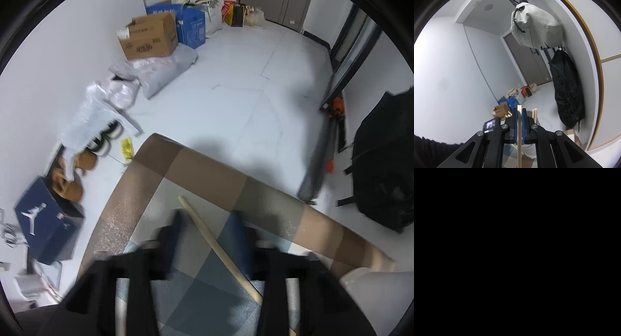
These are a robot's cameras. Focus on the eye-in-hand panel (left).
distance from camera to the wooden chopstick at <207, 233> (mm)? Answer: Around 110 millimeters.
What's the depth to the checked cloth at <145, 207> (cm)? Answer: Around 11.7 centimeters.
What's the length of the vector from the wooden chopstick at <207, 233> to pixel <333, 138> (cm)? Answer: approx 79.2 centimeters
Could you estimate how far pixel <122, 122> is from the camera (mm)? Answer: Close to 535 millimeters.
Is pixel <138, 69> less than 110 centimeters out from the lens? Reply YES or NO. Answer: YES
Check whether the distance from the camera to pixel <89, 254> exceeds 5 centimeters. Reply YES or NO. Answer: YES
